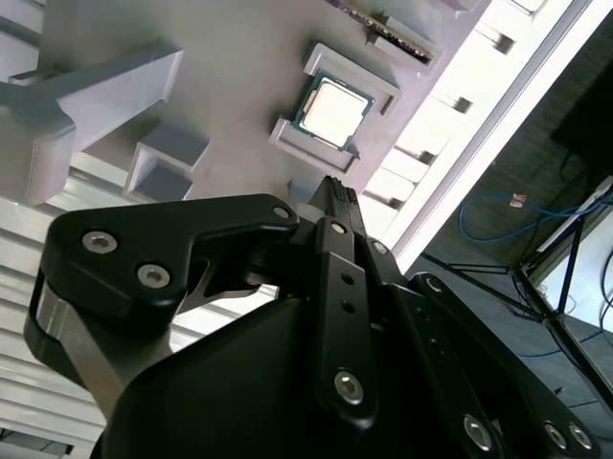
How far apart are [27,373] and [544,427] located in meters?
0.476

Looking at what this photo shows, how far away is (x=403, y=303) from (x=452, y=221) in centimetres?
127.3

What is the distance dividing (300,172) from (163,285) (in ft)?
0.640

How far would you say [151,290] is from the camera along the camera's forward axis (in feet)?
0.230

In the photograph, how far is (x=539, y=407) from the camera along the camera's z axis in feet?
0.273

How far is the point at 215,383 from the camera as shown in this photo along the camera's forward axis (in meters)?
0.062

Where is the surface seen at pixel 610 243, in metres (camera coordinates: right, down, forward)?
(0.929, 0.049, 1.142)

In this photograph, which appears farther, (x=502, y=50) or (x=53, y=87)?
(x=502, y=50)

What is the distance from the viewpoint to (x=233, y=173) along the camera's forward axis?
0.858 ft

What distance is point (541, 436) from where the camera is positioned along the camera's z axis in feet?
0.250

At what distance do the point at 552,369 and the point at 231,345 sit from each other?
202.7 cm

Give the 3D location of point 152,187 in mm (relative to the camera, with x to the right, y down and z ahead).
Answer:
(-97, -25, 239)

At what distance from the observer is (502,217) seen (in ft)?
4.150

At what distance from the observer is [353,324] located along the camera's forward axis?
8.0cm

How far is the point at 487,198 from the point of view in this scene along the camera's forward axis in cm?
122.7

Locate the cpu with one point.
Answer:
(332,109)

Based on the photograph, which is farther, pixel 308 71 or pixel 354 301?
pixel 308 71

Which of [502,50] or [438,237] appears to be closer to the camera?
[502,50]
